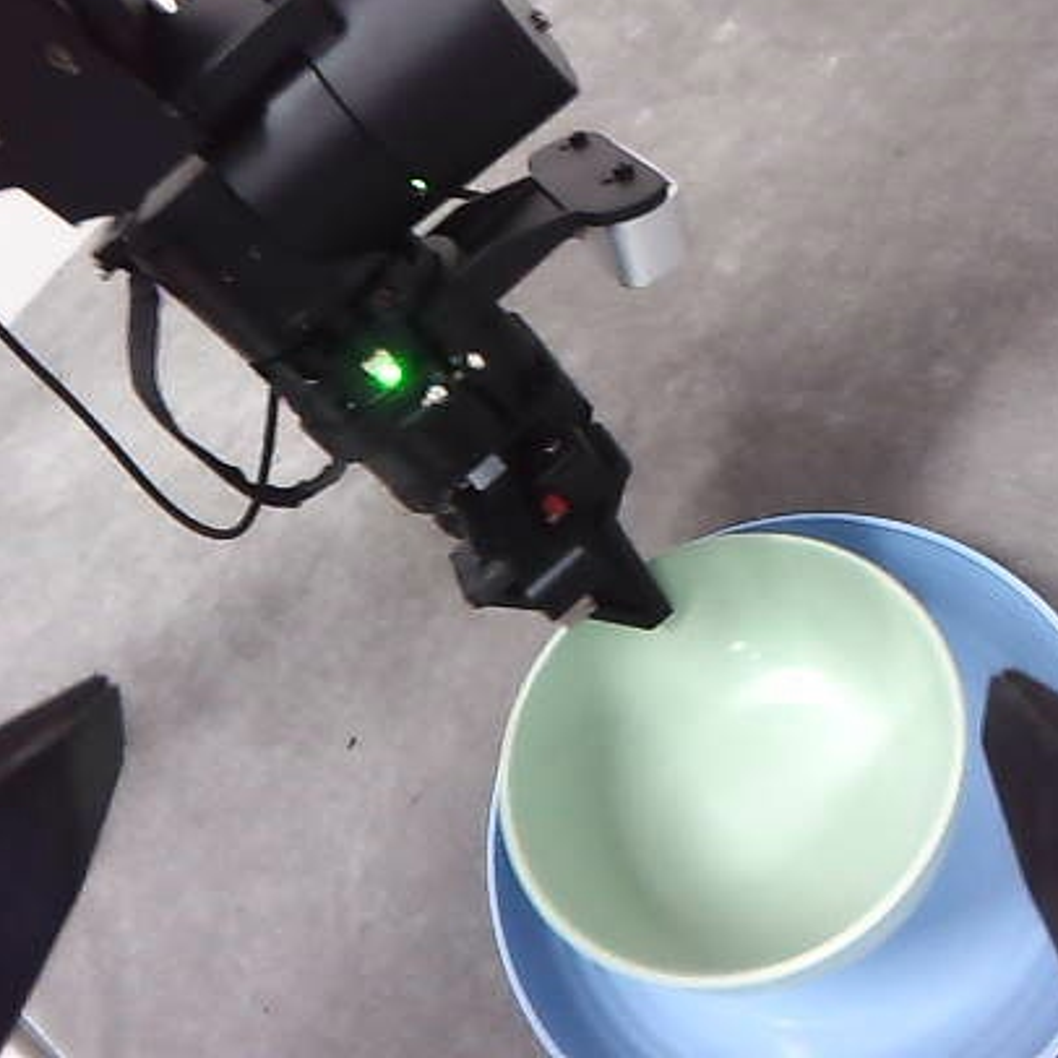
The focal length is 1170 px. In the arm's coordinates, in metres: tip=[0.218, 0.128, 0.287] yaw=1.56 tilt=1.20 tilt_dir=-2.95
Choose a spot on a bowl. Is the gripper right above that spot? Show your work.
Bowl: pixel (728, 759)
Going straight down, the gripper lands: below the image
Offset right in the image ≈ -0.055 m
Offset up in the image ≈ 0.119 m
Image right, in the arm's axes = (cos(yaw), sin(yaw)) = (cos(1.56), sin(1.56)) = (0.011, 1.000)
Image up, in the arm's axes = (-sin(yaw), cos(yaw)) = (-1.000, 0.011)
Move = offset right × image right + offset up × image up = -0.055 × (0.011, 1.000) + 0.119 × (-1.000, 0.011) = (-0.120, -0.054) m
New position = tip + move = (0.218, 0.128) + (-0.120, -0.054) = (0.098, 0.074) m
Distance to move = √((-0.120)² + (-0.054)²) = 0.132 m
Lined up (within 0.02 m)? 0.132 ≥ 0.02, so no
